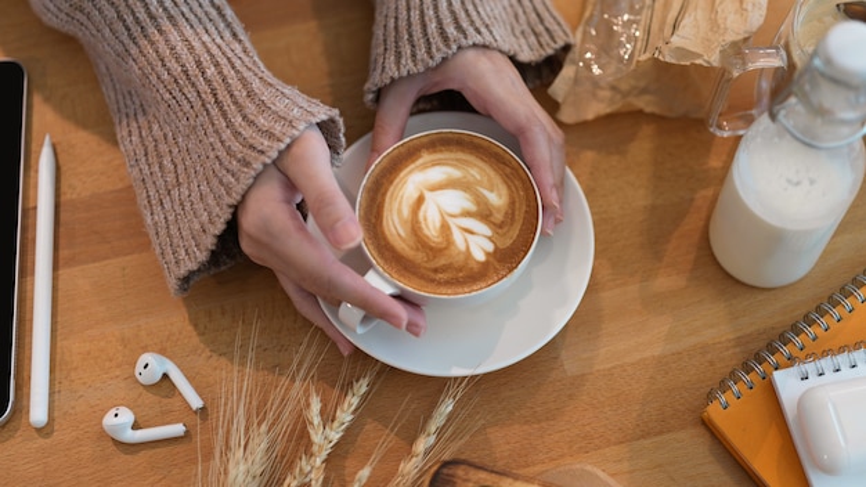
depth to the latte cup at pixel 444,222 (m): 0.65
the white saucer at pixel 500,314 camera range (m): 0.66
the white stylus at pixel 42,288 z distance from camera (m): 0.68
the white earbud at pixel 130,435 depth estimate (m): 0.65
